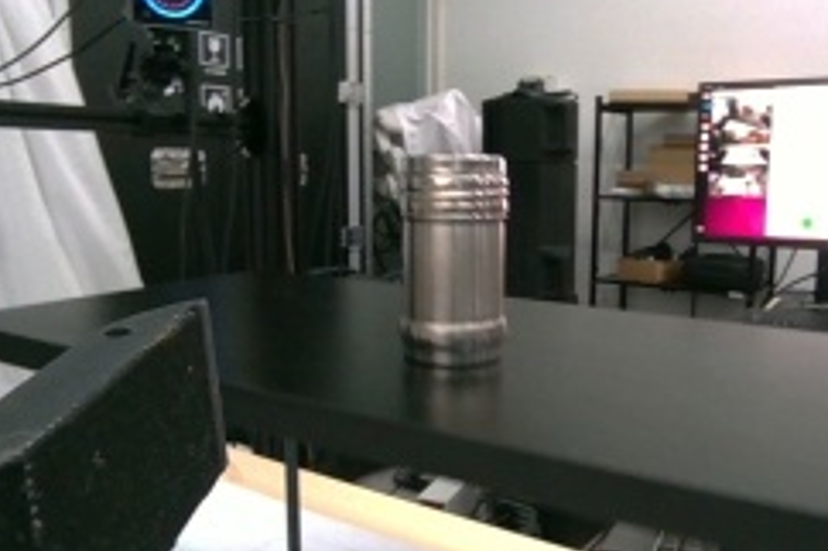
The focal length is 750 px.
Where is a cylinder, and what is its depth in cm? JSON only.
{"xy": [456, 186], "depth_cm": 27.2}
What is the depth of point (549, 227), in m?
2.604
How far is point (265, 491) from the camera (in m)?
0.664
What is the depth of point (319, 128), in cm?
250.4
